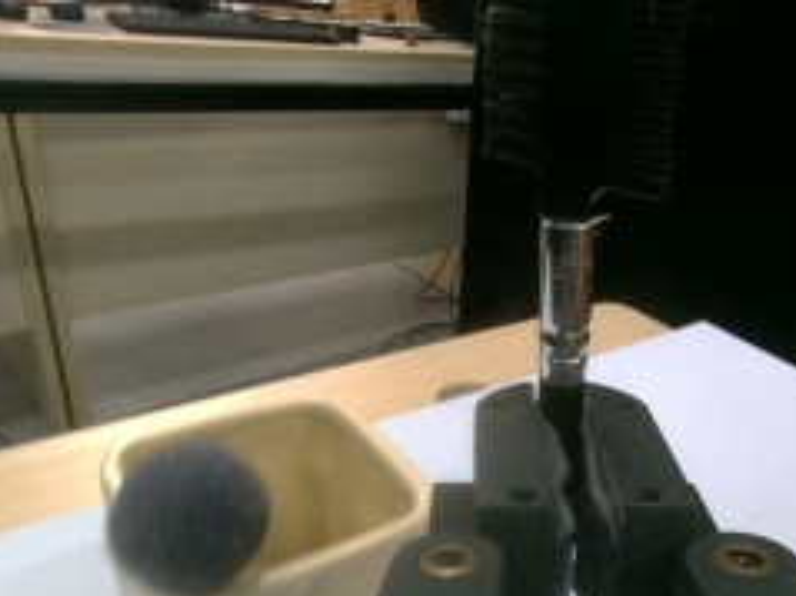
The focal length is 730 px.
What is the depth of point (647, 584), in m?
0.078
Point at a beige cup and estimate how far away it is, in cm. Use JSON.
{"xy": [348, 491], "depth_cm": 26.2}
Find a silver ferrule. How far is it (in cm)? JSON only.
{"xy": [567, 238], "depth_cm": 8.4}
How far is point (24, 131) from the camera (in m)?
1.163
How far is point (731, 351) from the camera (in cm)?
60.1
